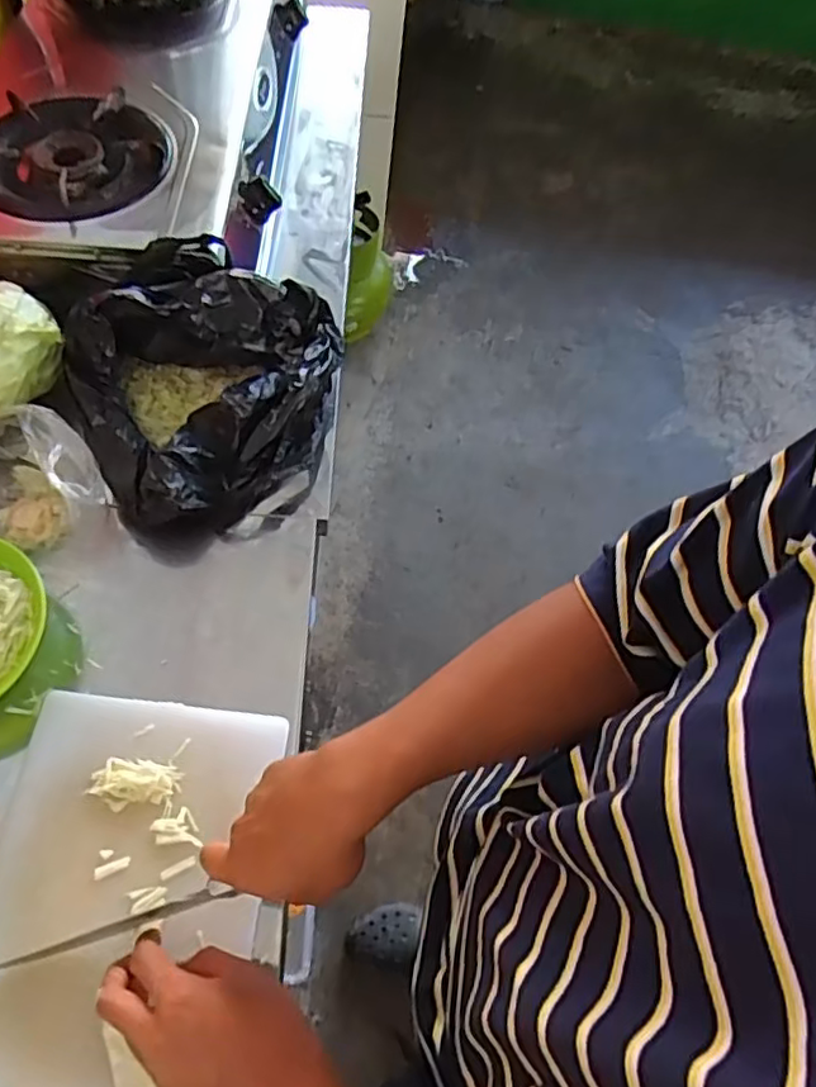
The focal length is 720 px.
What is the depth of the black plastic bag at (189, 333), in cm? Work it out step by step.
Endpoints: (202, 237), (202, 541)
True span ≈ 30.3 cm
Span in the image = 541 − 237 = 304 px
Distance from the camera = focal length × true span / span in the image = 720 × 30.3 / 304 = 71.8 cm
